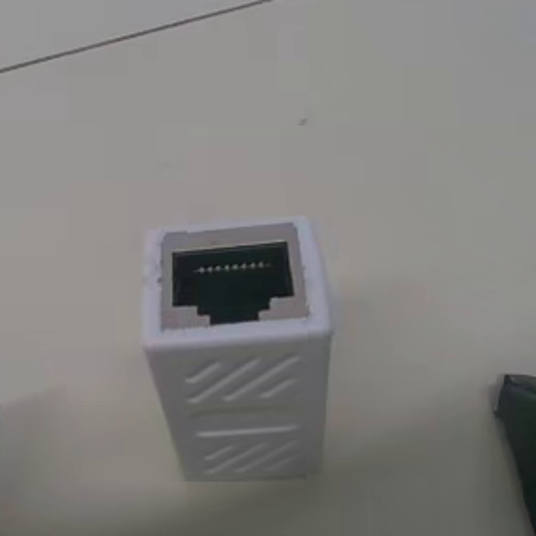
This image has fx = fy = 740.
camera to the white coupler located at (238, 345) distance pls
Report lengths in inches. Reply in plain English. The white coupler located at (238, 345) sits 3 inches from the camera.
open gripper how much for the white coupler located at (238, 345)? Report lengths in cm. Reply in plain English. The white coupler located at (238, 345) is approximately 2 centimetres in width.
